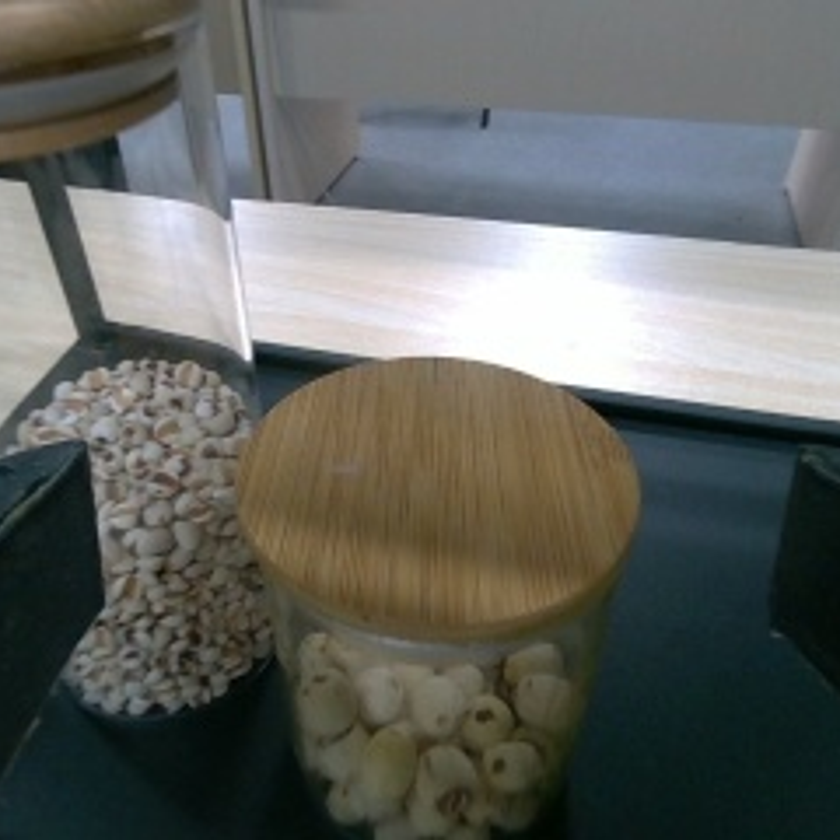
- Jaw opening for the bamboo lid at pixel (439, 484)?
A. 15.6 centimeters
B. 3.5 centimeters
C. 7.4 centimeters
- C
